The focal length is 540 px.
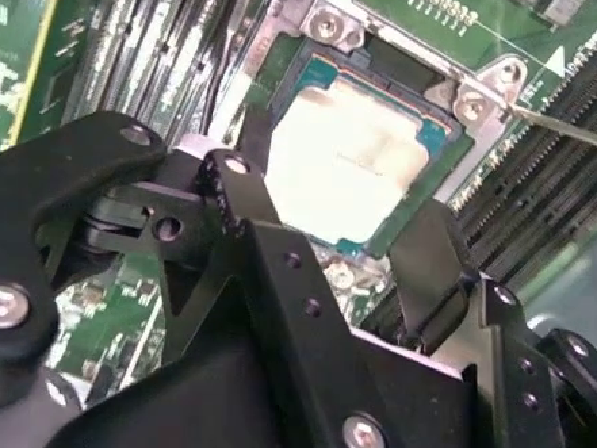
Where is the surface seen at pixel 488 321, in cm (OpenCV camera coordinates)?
(3.7, 1.9, 10.4)

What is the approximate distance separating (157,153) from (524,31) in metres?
0.103

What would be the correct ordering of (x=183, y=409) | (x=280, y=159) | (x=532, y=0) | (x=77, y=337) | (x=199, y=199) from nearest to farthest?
(x=183, y=409) → (x=199, y=199) → (x=532, y=0) → (x=280, y=159) → (x=77, y=337)

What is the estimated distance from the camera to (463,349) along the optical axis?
0.104 m

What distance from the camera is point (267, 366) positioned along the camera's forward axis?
0.073m

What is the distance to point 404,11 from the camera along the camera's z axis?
13.9cm

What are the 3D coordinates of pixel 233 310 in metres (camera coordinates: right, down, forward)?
(-0.011, 0.014, 0.088)

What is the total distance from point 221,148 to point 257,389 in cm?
6.8

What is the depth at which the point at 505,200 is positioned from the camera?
0.170 metres

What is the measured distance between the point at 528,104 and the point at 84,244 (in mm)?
124

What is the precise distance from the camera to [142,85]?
0.496 ft

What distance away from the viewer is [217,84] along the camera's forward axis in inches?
5.93

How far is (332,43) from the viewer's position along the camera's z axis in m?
0.143

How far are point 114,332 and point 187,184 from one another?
0.125 meters

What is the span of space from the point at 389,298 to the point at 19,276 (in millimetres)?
147

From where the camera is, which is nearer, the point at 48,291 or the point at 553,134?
the point at 48,291

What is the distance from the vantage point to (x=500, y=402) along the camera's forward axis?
0.081m

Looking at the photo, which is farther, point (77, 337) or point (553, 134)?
point (77, 337)

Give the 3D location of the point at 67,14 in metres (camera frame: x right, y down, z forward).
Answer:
(-0.052, -0.047, 0.118)

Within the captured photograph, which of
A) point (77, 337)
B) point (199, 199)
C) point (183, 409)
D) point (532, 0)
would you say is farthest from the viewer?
point (77, 337)

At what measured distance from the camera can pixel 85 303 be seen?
204 mm

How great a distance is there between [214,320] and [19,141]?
0.074 m
